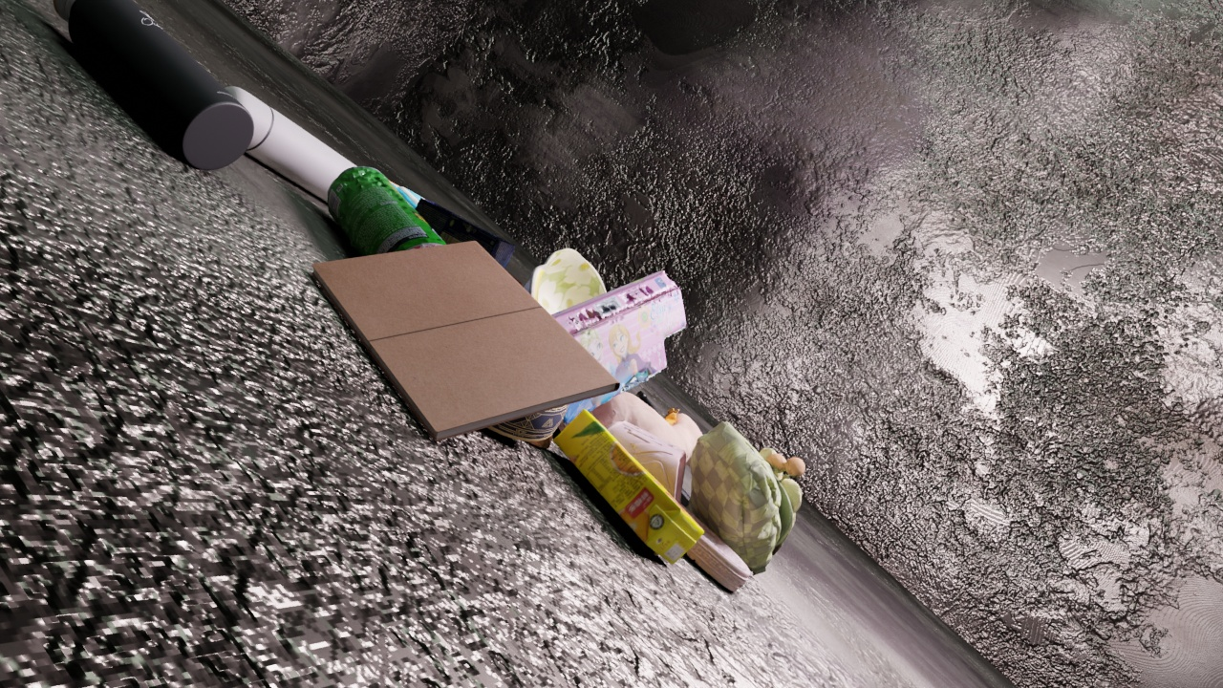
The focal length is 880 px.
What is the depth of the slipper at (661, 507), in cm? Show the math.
Opposite edges: (566, 427), (736, 591)
Real size across the line of sight ≈ 22.0 cm
Size in the image = √((736 − 566)² + (591 − 427)²) = 236 px
Depth = focal length × real size ÷ size in the image = 880 × 22.0 ÷ 236 = 82.0 cm
